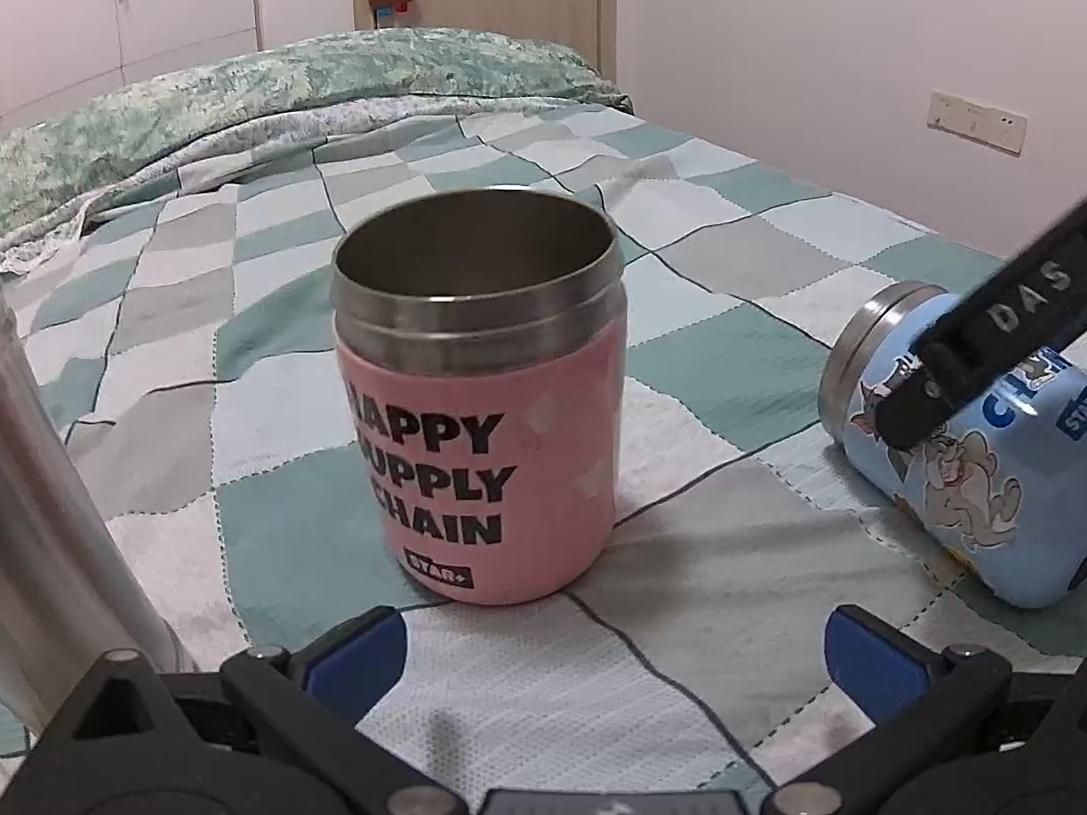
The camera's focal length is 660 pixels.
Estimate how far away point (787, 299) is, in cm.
37.0
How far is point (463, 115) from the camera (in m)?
0.785
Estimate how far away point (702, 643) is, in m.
0.191
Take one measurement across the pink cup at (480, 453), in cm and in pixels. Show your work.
Real span: about 12.7 cm
Endpoints: (480, 189), (480, 604)
Span in pixels = 604 - 189 = 415 px
